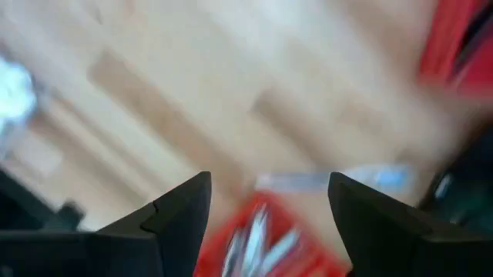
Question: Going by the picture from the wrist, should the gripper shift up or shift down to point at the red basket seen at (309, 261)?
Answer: down

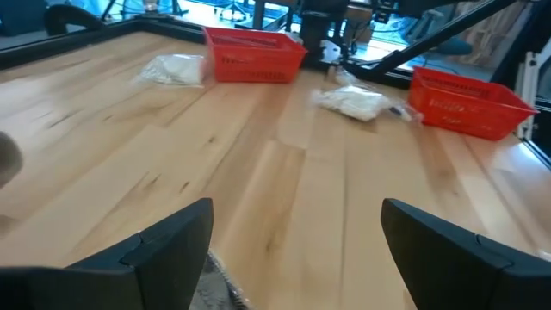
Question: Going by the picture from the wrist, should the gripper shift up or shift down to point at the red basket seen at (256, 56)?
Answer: up

